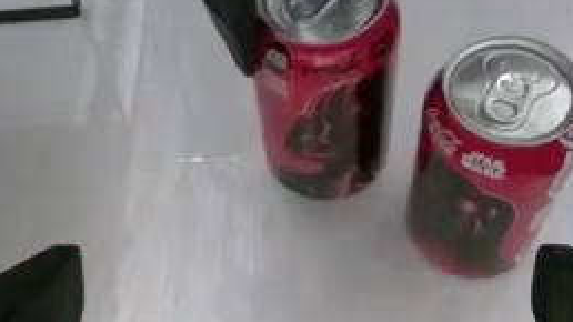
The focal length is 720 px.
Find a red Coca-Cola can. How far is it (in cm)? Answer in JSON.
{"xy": [503, 143], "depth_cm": 27.2}
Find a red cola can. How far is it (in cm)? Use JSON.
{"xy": [329, 12], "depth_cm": 28.4}
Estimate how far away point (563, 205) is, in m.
0.38
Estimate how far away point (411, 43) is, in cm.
45.2
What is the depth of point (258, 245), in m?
0.39
